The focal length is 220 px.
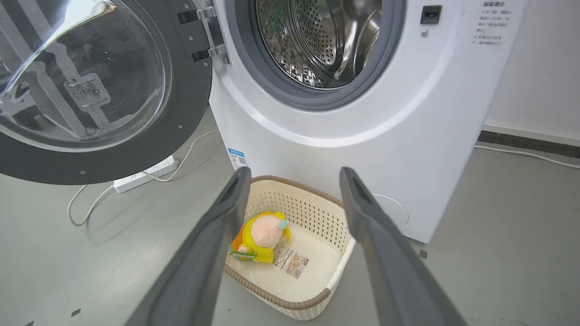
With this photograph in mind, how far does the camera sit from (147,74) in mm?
418

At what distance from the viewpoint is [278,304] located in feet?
1.115

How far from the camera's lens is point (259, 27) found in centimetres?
50.7

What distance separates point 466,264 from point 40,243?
124.3 cm

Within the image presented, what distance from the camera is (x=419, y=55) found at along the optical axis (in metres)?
0.314

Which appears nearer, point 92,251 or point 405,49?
point 405,49

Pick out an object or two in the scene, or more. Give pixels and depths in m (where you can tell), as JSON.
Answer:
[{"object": "white wall", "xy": [534, 82], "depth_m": 0.618}, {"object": "metal hinge", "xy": [213, 27], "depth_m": 0.474}, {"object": "steel drum", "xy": [326, 41], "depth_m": 0.727}, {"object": "white power strip", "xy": [143, 178]}]

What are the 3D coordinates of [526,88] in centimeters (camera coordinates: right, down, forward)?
(71.6, -21.6, 63.7)

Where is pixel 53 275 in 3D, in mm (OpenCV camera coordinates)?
(-671, 331, 595)

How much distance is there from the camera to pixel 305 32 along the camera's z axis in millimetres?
712

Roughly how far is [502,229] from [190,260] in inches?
28.99

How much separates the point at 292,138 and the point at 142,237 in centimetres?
55.3

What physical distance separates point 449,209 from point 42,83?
2.953ft

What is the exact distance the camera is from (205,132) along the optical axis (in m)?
1.152

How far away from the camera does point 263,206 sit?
2.008 feet

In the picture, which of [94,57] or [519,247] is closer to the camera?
[94,57]

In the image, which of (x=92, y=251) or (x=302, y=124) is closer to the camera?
(x=302, y=124)

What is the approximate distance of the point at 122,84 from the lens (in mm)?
400
